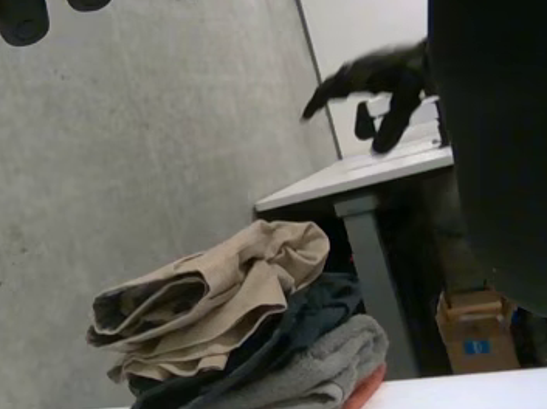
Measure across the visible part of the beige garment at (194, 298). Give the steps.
True size ≈ 24.8 cm
Endpoints: (96, 345), (326, 237)
Apparent size = √((326 − 96)² + (345 − 237)²) = 254 px
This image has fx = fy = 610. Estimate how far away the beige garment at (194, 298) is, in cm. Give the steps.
Distance = focal length × true size / apparent size = 610 × 24.8 / 254 = 59.6 cm
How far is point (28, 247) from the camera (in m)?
0.962
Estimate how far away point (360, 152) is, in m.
2.583
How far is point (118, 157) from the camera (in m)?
1.232
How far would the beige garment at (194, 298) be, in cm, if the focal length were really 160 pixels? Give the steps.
Distance = focal length × true size / apparent size = 160 × 24.8 / 254 = 15.6 cm
